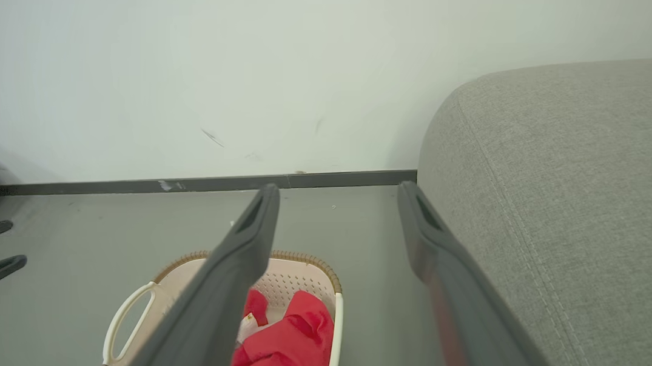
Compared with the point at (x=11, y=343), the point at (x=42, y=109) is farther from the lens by 12.7 cm.
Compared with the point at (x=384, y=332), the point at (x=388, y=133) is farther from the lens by 13.5 cm.
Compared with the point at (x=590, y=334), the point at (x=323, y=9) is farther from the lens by 31.4 cm.
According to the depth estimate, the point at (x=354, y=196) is 72.6 cm from the camera.
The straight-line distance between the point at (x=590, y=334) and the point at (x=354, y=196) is 57.3 cm.
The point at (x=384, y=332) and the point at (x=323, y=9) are 53.5 cm apart.
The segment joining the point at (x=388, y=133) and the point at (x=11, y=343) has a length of 87.0 cm.
